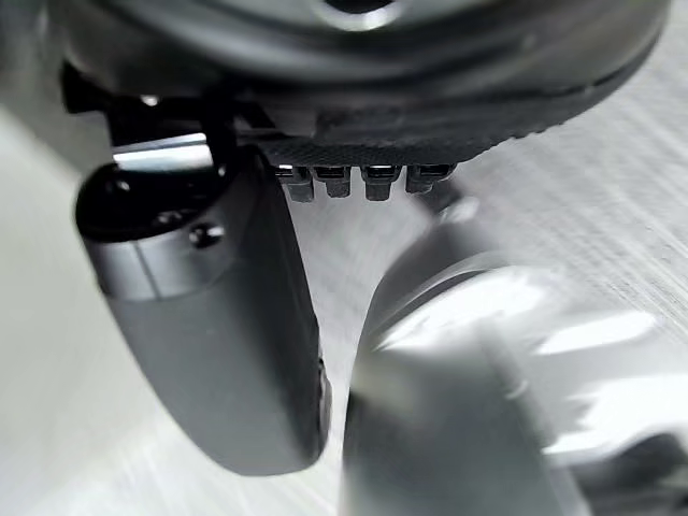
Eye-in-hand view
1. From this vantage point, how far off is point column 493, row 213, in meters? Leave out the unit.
0.586
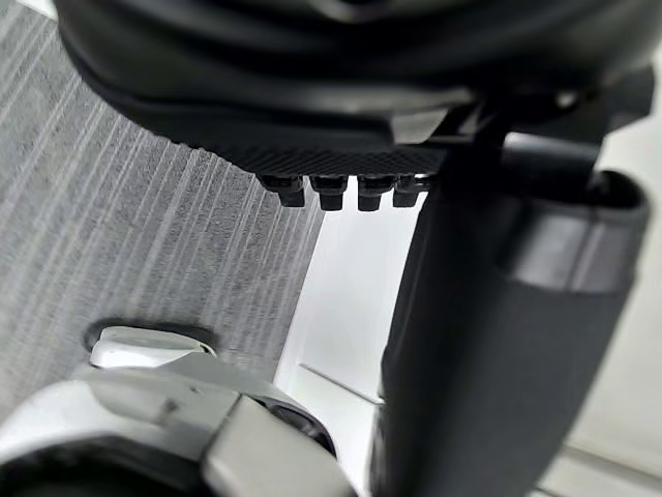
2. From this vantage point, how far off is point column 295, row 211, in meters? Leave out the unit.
0.678
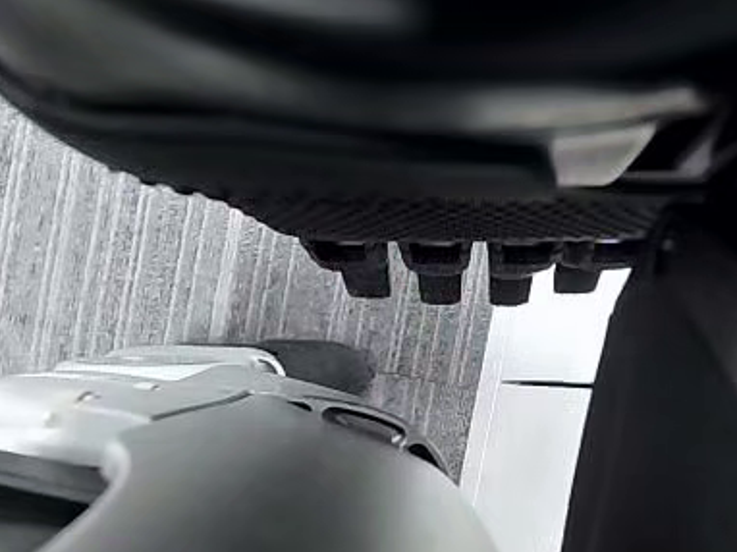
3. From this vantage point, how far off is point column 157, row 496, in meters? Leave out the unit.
0.080
